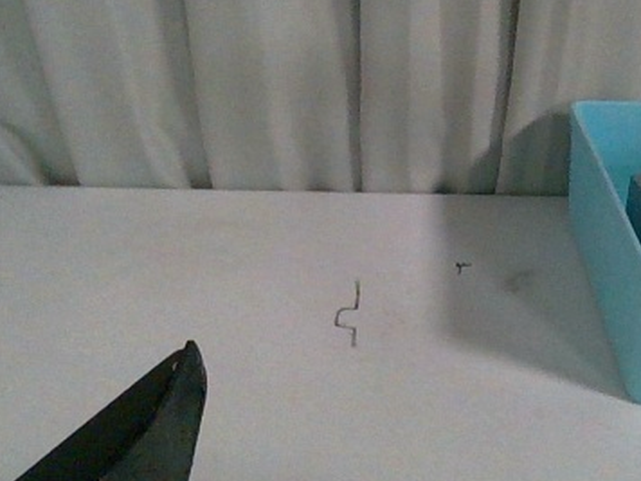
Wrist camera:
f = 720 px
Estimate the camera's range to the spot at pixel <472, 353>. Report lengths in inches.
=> About 18.7 inches from the camera.
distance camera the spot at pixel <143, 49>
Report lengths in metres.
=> The spot at pixel <143, 49> sits about 0.591 metres away.
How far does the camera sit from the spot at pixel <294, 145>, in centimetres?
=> The depth is 63.0 centimetres.
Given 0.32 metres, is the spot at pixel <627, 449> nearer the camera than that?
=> No
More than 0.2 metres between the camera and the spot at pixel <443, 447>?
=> Yes
